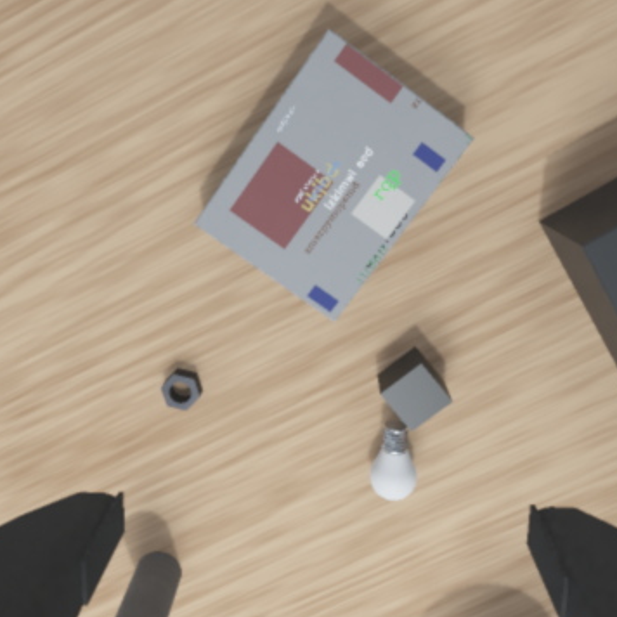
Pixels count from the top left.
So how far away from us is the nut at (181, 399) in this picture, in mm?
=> Roughly 394 mm from the viewpoint.
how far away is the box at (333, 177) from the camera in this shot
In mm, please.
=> About 332 mm.
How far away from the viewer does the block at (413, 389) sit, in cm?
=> It's 36.4 cm away.
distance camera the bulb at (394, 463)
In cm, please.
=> 38.2 cm, roughly.
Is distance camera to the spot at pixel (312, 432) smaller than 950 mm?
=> Yes
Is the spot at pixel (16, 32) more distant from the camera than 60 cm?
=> No
